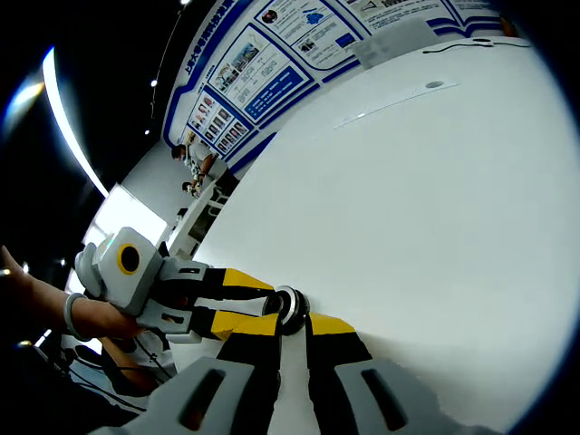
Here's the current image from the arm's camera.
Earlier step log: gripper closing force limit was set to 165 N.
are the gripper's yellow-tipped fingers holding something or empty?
Holding something

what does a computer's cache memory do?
It keeps frequently used data close to the processor so it can be accessed faster.

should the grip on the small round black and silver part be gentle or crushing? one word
Gentle

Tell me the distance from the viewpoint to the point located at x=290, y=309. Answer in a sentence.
The point located at x=290, y=309 sits about 141 millimetres away.

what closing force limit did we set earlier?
The closing force limit was set to 165 N.

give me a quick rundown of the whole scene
A gripper with yellow-tipped fingers and a second handheld gripper meet at a small round black and silver part over a large white tabletop. Blue and white posters cover the wall behind, and a few people are in the background. The ceiling is dark with bright lights.

